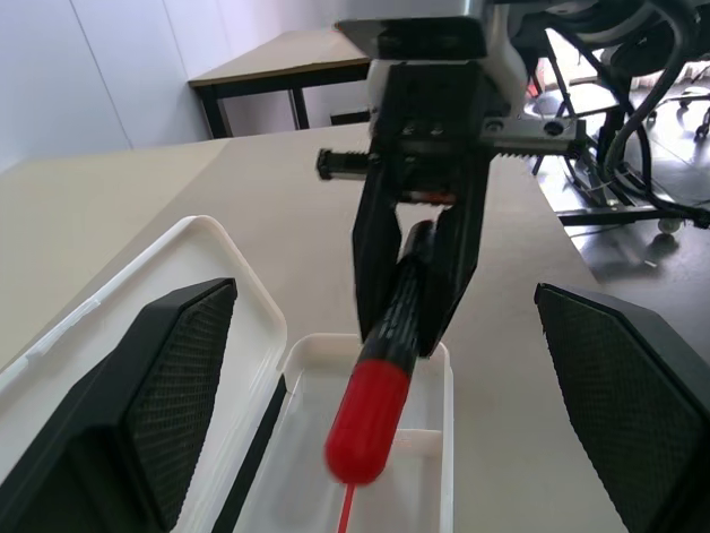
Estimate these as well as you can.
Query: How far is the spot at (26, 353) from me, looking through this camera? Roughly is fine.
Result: 13 centimeters.
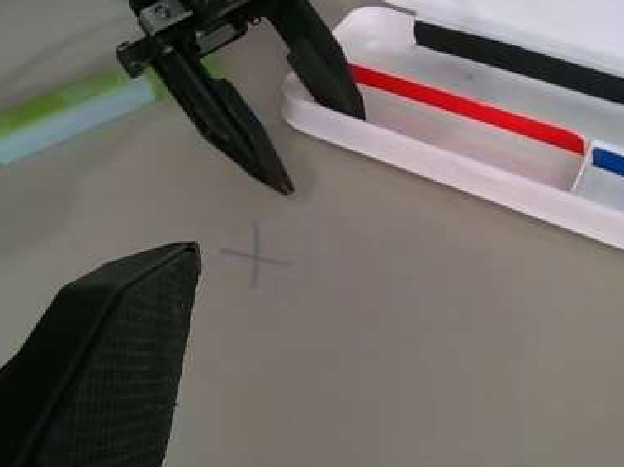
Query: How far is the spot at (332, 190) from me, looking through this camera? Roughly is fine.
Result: 29 centimeters.
